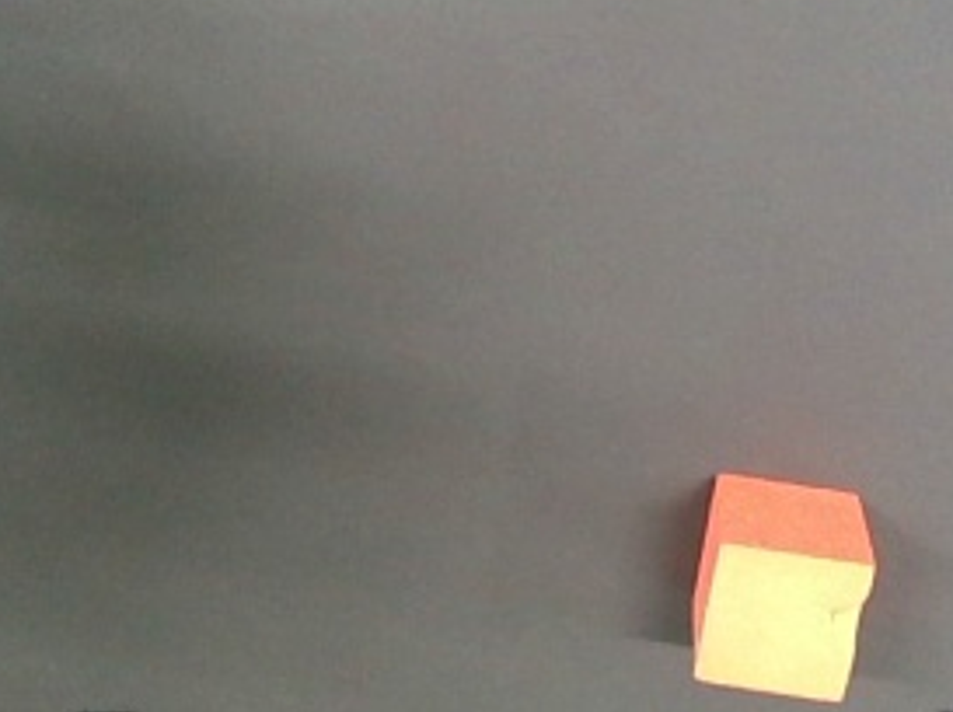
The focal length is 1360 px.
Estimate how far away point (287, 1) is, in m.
0.52
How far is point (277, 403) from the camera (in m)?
0.57
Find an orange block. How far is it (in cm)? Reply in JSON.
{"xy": [783, 584], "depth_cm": 52.1}
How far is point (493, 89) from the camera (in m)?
0.53
